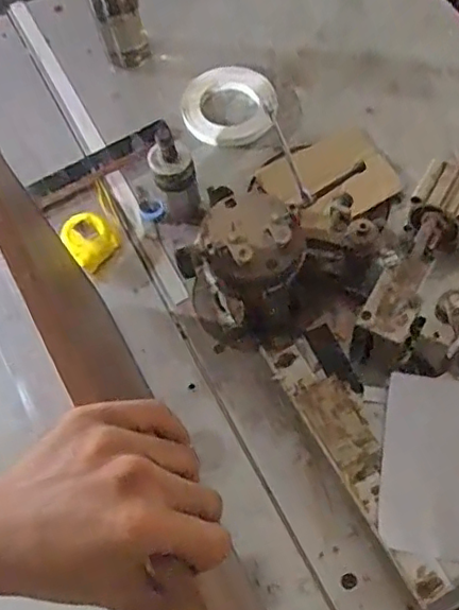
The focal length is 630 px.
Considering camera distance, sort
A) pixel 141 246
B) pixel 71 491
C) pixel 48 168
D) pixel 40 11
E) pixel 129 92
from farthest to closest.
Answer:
pixel 40 11
pixel 129 92
pixel 48 168
pixel 141 246
pixel 71 491

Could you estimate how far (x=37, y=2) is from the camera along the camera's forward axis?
1207 millimetres

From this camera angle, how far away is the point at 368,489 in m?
0.689

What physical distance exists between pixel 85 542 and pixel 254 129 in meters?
0.775

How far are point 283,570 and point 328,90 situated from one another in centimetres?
74.6

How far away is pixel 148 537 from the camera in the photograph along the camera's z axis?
0.300 m

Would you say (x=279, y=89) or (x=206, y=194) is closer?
(x=206, y=194)

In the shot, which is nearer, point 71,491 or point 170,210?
point 71,491

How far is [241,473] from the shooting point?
73.8cm

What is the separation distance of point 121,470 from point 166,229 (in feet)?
2.090

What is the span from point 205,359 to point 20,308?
0.315 metres

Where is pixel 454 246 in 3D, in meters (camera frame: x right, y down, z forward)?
(0.289, -0.073, 0.805)

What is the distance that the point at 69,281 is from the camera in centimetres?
82.1

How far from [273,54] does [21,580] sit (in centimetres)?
96.6

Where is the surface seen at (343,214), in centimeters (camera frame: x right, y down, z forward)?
(14.6, -11.2, 81.1)

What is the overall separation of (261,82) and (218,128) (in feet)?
0.378

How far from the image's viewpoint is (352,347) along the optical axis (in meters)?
0.766

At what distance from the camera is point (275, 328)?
812 millimetres

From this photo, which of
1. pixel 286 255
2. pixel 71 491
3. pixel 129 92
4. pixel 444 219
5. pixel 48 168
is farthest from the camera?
pixel 129 92

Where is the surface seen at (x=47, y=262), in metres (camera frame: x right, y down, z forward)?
(-0.218, -0.048, 0.793)

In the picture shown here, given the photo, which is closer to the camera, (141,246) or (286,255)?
(286,255)

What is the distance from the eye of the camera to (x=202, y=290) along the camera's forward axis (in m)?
0.846

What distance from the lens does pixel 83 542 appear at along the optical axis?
300mm
